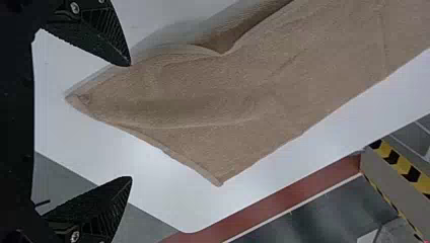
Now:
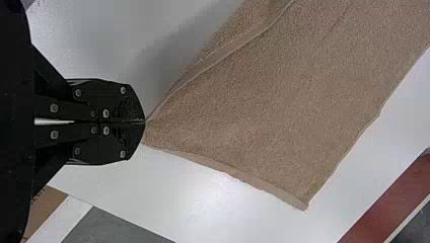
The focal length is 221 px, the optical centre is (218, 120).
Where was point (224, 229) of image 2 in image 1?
[148, 186]
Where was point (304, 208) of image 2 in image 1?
[219, 185]
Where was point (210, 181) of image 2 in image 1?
[144, 150]
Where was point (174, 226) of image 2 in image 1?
[105, 176]
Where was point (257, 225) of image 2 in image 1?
[177, 188]
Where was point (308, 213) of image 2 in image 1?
[222, 189]
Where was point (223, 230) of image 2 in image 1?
[147, 187]
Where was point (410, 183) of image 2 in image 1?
[329, 173]
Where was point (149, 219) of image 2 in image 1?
[82, 167]
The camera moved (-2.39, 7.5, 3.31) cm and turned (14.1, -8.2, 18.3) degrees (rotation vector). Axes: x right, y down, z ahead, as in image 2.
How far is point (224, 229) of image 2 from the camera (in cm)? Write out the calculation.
Match in image 1: (148, 186)
Lens distortion: small
With the camera's turn undone = (148, 186) rotated by (-14.1, 8.2, -18.3) degrees = (210, 264)
Shift in y = 264 - 229 = 35 px
Pixels from centre = 264 - 120 = 144 px
Depth = (focal length · move down - pixels from centre · move ahead) / shift = (221 · 7.5 - 144 · 3.31) / 35 = (1657.5 - 476.64) / 35 = 1180.86 / 35 = 33.7 cm
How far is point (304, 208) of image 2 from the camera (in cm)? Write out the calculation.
Match in image 1: (219, 185)
Lens distortion: small
With the camera's turn undone = (219, 185) rotated by (-14.1, 8.2, -18.3) degrees = (285, 241)
Shift in y = 241 - 208 = 33 px
Pixels from centre = 241 - 120 = 121 px
Depth = (focal length · move down - pixels from centre · move ahead) / shift = (221 · 7.5 - 121 · 3.31) / 33 = (1657.5 - 400.51) / 33 = 1256.99 / 33 = 38.1 cm
